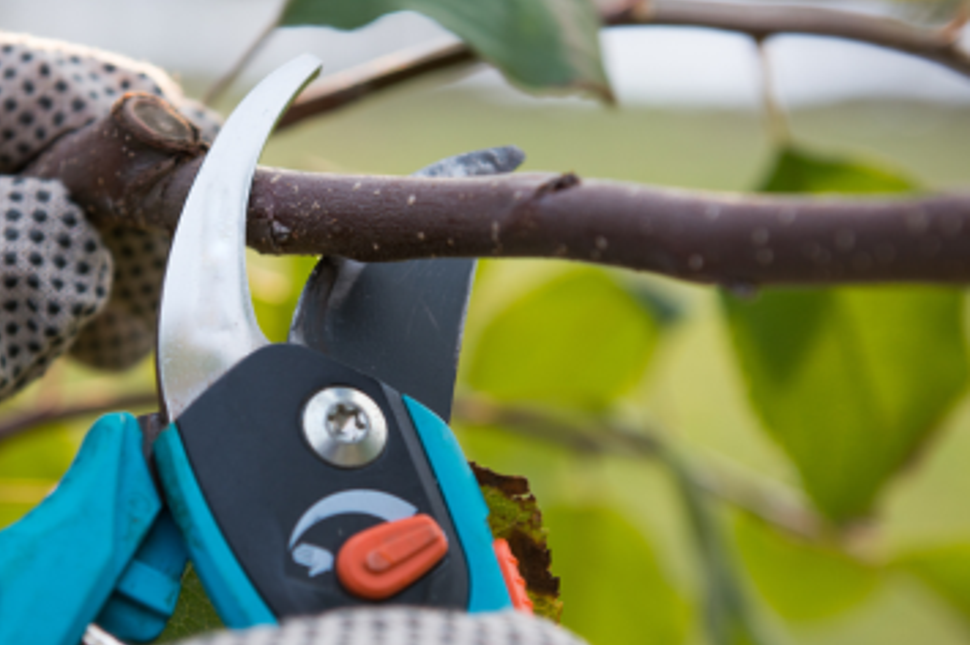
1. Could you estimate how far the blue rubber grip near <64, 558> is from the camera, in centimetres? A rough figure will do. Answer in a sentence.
The blue rubber grip near <64, 558> is at a depth of 23 cm.
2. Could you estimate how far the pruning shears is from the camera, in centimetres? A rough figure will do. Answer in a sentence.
The pruning shears sits 24 cm from the camera.
